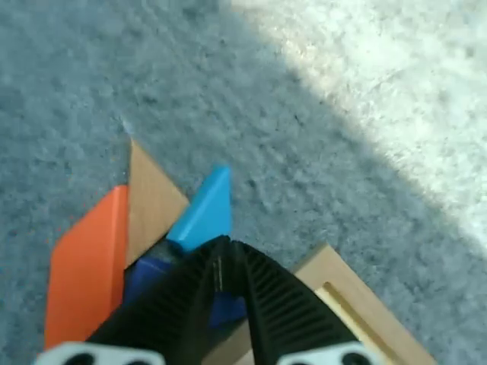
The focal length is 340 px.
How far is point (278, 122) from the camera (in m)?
0.132
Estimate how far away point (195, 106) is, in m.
0.131
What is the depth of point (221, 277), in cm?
11.1
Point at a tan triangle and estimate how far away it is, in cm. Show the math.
Position in the image: (153, 201)
Edge pixels: (128, 203), (185, 206)
Span in the image = √((185 - 128)² + (206 - 203)²) = 57 px
Real span ≈ 2.1 cm
Distance = focal length × real span / span in the image = 340 × 2.1 / 57 = 12.5 cm
